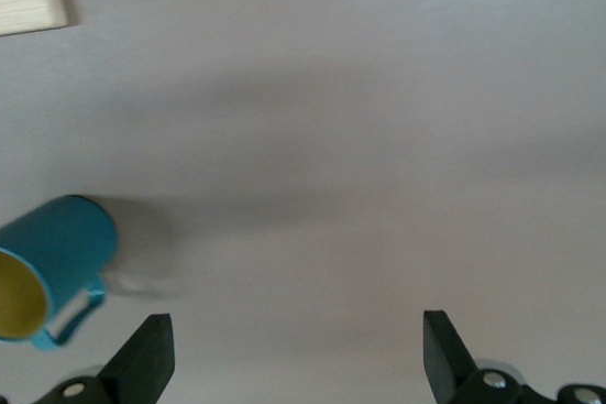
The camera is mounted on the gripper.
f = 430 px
> how far from the cup are the gripper tips right now
Answer in centimeters. A rough figure will do. Reply in plain English.
23 cm in a straight line.
